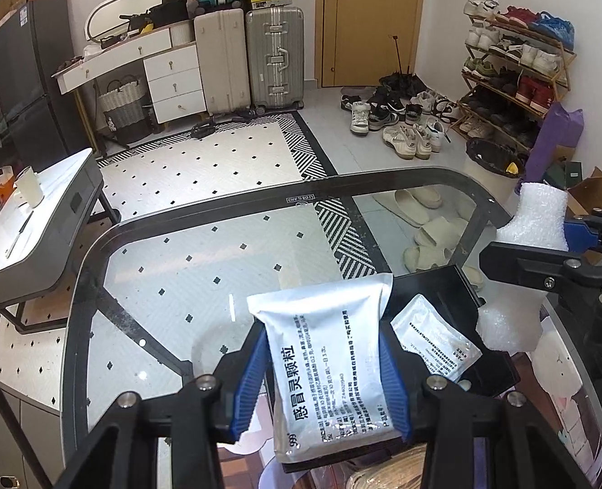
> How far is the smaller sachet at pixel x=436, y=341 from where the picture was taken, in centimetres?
20.2cm.
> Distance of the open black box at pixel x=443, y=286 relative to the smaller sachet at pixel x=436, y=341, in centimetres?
5.3cm.
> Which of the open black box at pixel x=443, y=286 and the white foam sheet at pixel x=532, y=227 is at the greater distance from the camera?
The open black box.
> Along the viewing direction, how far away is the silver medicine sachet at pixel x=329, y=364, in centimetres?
11.3cm.
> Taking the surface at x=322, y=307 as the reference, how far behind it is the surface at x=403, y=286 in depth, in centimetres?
10.2cm.
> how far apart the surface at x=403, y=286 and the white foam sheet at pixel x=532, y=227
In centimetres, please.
13.2cm.
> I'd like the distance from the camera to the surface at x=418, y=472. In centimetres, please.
14.3cm.
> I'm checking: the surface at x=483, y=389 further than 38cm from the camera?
No.
